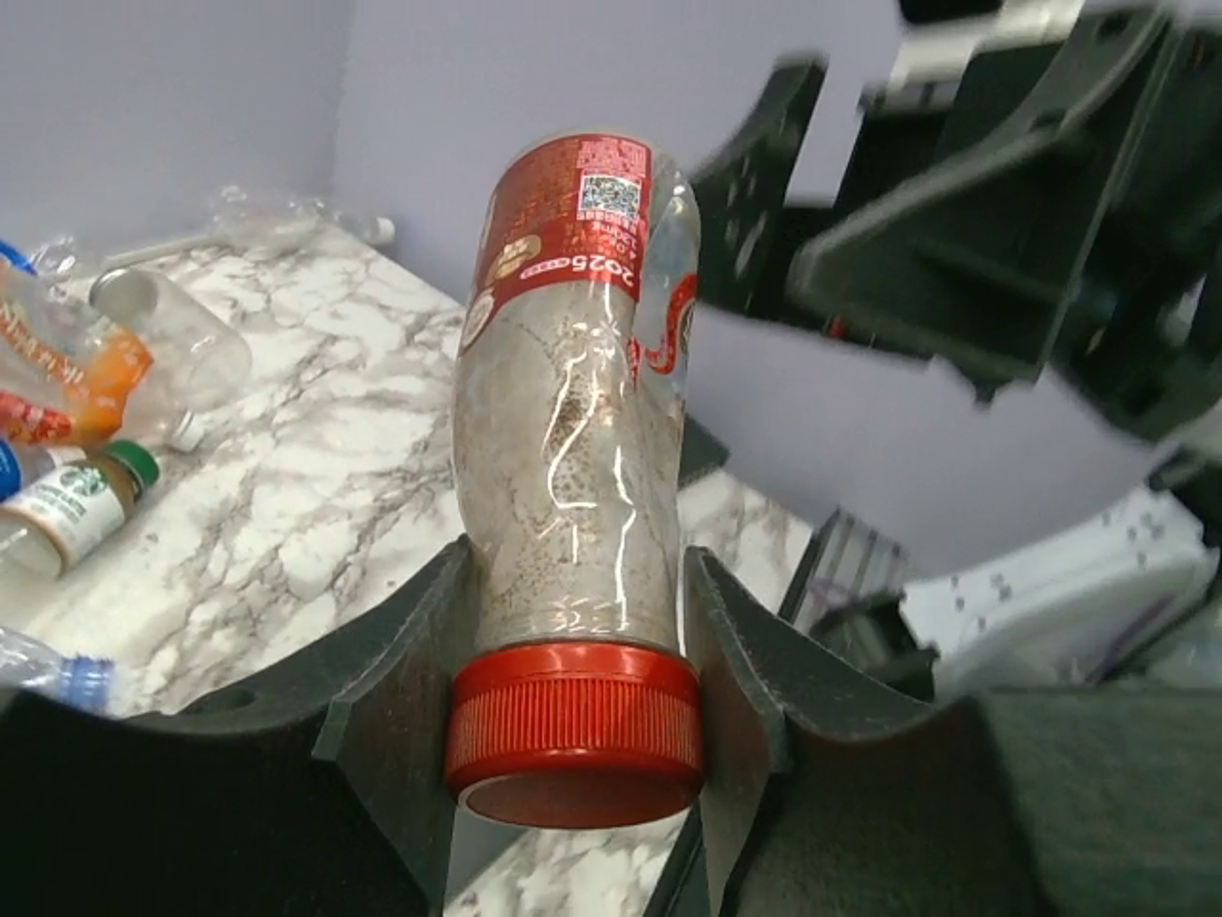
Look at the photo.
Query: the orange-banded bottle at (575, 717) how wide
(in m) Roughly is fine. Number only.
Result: 0.04
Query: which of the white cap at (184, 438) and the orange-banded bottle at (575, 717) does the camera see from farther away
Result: white cap
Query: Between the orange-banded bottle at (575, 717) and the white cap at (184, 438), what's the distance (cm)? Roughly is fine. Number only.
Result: 58
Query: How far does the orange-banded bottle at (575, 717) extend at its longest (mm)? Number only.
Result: 140
